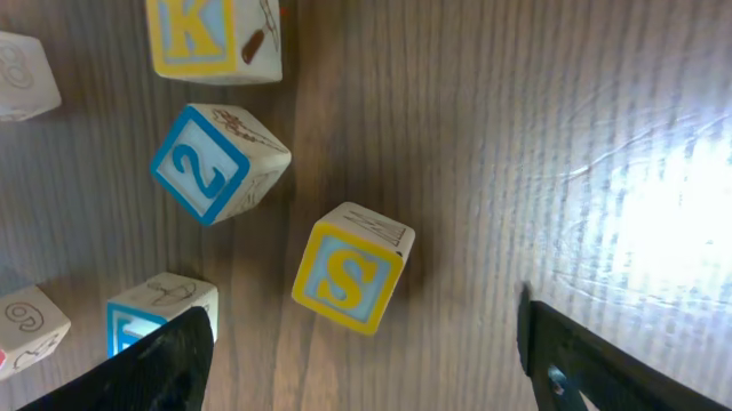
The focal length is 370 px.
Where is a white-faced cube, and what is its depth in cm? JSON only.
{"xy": [29, 90], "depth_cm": 15.7}
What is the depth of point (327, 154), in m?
0.142
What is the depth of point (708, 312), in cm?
12.0
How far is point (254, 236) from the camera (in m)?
0.157
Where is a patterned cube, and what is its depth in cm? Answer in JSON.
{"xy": [222, 159], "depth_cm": 11.9}
